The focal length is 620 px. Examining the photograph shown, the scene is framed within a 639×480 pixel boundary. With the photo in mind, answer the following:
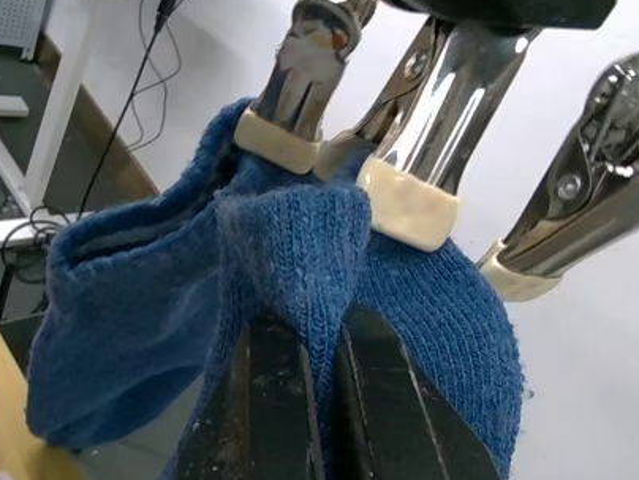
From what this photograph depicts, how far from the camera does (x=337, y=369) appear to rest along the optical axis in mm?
78

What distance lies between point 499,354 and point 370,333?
0.100 feet

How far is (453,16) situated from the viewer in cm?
10.3

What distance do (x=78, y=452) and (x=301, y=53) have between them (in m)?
0.216

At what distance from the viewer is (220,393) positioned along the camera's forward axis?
0.072m

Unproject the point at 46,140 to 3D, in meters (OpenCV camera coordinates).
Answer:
(-0.550, -0.202, 1.198)

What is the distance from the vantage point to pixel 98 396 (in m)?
0.221

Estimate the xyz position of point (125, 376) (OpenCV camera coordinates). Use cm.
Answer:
(-6.8, 4.8, 20.9)

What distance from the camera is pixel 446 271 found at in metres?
0.109

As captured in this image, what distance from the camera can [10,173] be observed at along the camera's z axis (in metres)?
1.284

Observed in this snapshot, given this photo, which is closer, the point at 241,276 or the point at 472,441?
the point at 472,441

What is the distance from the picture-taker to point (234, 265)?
9.9 centimetres

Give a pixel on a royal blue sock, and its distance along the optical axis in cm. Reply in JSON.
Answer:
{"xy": [431, 306], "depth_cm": 10.5}

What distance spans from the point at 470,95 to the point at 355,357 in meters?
0.059

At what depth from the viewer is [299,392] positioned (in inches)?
2.75

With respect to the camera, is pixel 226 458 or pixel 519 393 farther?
pixel 519 393

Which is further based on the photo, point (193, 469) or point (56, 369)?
point (56, 369)

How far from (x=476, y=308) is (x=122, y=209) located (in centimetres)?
11.0
